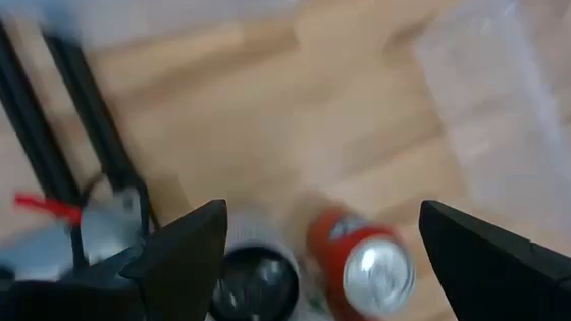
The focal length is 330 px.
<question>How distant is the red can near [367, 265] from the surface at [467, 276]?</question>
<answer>15.7 cm</answer>
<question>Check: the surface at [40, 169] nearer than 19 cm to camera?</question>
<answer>no</answer>
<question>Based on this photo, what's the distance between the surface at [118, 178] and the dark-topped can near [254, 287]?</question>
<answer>18.4 cm</answer>
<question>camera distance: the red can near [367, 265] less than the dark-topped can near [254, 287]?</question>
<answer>no</answer>
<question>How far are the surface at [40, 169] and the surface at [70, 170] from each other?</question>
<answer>2.4 cm</answer>
